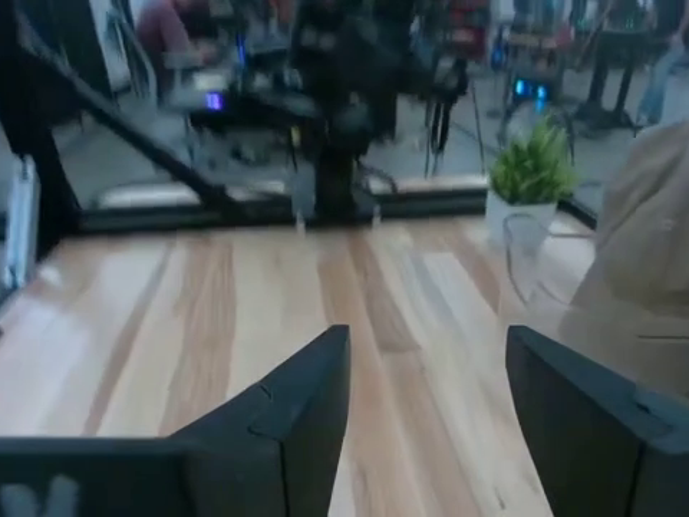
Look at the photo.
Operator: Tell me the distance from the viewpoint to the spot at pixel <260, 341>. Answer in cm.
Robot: 44.4 centimeters
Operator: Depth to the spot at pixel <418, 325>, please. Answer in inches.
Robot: 18.1 inches
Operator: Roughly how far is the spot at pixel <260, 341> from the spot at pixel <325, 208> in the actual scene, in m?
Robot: 0.268 meters
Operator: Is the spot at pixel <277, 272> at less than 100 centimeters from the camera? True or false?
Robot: True
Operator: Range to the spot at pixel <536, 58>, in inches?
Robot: 172.1 inches
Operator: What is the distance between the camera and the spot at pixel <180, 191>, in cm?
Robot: 74.0 centimeters
